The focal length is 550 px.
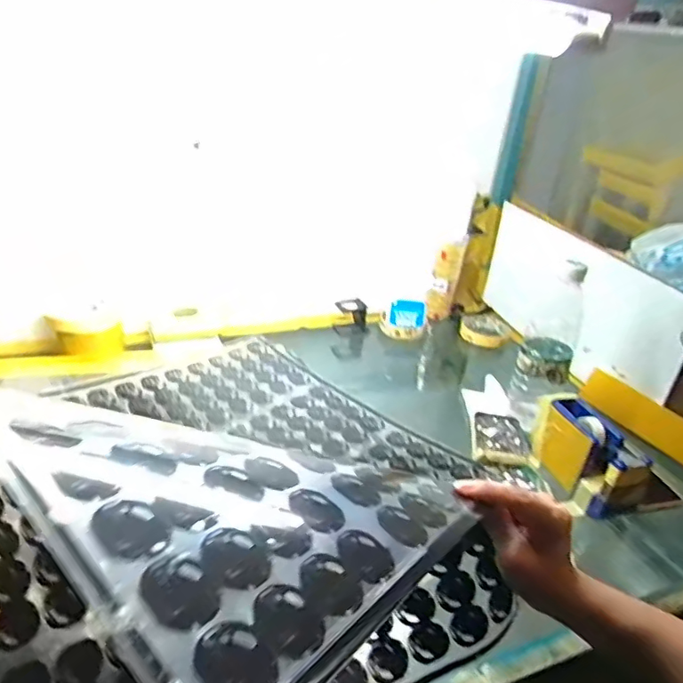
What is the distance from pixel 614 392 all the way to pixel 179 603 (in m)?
0.738

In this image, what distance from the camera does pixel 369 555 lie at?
0.272 metres

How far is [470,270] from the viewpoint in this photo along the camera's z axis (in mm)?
1089

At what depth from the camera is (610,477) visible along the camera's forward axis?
56.9cm

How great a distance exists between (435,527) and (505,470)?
35.5cm

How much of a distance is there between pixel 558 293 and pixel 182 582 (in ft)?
2.948

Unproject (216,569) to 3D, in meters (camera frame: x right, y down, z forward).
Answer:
(-0.051, 0.093, 0.224)

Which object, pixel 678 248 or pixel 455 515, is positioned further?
pixel 678 248

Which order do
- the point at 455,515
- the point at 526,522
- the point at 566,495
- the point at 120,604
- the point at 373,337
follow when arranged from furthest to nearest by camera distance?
1. the point at 373,337
2. the point at 566,495
3. the point at 526,522
4. the point at 455,515
5. the point at 120,604

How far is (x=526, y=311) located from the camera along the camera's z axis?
3.690ft

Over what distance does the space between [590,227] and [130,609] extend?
1047 millimetres

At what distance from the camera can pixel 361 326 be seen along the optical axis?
964mm

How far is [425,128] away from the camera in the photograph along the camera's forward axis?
1.004m

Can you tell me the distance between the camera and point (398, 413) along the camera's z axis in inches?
41.32

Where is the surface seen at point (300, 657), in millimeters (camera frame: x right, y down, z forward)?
(-16, 120, 208)

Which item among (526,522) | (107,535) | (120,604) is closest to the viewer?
(120,604)

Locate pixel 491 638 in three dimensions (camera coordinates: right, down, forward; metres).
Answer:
(0.116, 0.229, 0.425)

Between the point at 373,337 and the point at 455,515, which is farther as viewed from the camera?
the point at 373,337

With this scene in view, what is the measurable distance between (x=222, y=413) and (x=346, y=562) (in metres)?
0.446

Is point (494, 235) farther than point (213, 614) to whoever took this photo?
Yes

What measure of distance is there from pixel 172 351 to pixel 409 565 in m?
0.618

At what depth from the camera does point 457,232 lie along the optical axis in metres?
1.048

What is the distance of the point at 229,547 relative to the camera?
23.6 centimetres
